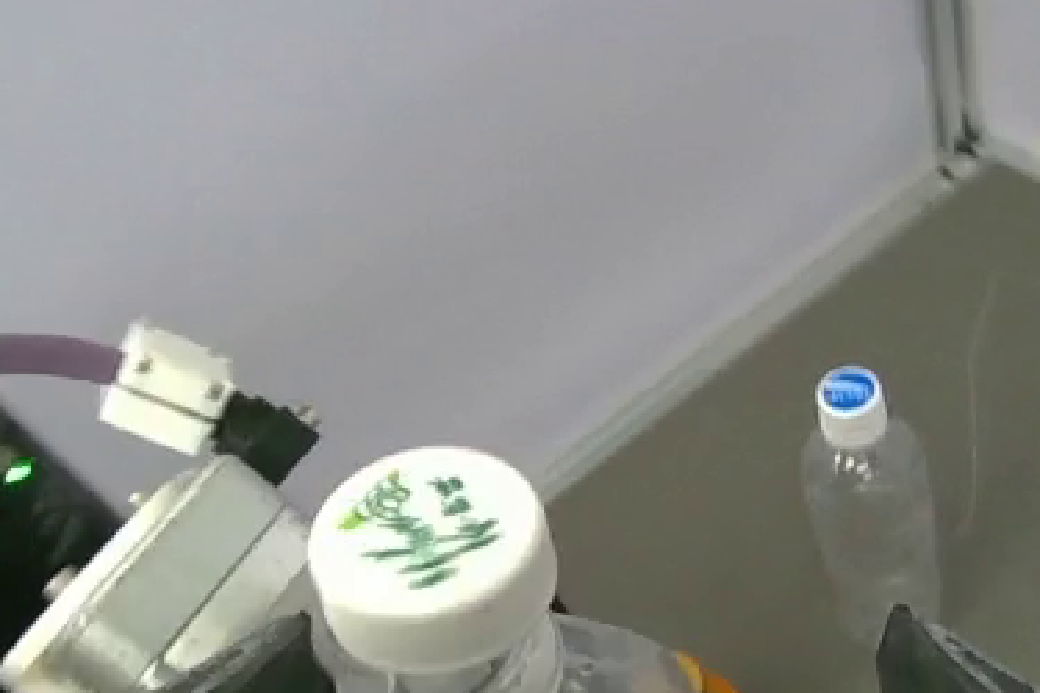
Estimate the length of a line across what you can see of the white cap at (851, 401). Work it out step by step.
Physical size: about 3.7 cm
Edges: (851, 367), (851, 447)
Size in pixels = 447 - 367 = 80 px
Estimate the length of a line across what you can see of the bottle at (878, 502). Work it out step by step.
Physical size: about 6.1 cm
Edges: (810, 519), (928, 490)
Size in pixels = sqrt((928 - 810)^2 + (519 - 490)^2) = 122 px
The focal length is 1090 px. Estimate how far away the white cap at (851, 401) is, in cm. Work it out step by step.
Depth = focal length * physical size / size in pixels = 1090 * 3.7 / 80 = 50.4 cm
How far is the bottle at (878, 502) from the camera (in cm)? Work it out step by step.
Depth = focal length * physical size / size in pixels = 1090 * 6.1 / 122 = 54.5 cm
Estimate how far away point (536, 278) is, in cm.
78.0
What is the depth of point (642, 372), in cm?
89.4
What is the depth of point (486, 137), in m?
0.693
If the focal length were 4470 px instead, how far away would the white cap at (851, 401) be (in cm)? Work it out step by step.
Depth = focal length * physical size / size in pixels = 4470 * 3.7 / 80 = 206.7 cm
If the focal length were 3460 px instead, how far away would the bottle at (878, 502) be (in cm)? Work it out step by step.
Depth = focal length * physical size / size in pixels = 3460 * 6.1 / 122 = 173.0 cm
